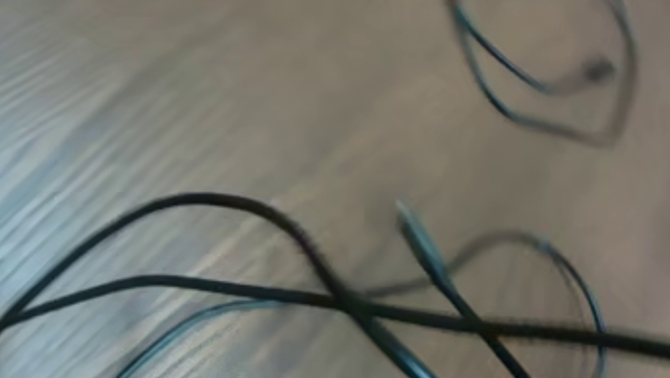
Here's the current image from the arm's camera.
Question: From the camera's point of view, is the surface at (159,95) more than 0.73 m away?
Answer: nope

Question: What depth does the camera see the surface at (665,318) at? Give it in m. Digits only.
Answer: 0.602

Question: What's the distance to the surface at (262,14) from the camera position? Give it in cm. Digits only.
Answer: 45.3

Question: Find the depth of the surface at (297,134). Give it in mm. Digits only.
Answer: 445

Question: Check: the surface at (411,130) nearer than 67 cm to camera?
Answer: yep

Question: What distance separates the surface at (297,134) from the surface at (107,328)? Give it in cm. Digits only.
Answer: 18.5

